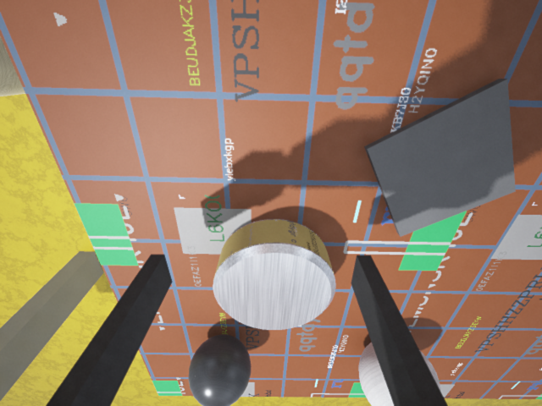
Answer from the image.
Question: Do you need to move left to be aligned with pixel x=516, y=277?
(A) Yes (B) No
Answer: B

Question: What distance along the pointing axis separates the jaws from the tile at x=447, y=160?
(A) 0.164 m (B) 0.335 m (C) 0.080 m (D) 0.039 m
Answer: D

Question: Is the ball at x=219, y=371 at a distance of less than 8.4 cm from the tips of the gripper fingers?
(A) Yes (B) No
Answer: B

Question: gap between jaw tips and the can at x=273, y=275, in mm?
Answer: 17 mm

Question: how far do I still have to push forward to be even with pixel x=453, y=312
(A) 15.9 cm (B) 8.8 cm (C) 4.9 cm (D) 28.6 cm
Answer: C

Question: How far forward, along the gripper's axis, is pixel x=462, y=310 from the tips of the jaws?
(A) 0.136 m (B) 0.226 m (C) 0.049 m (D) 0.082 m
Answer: C

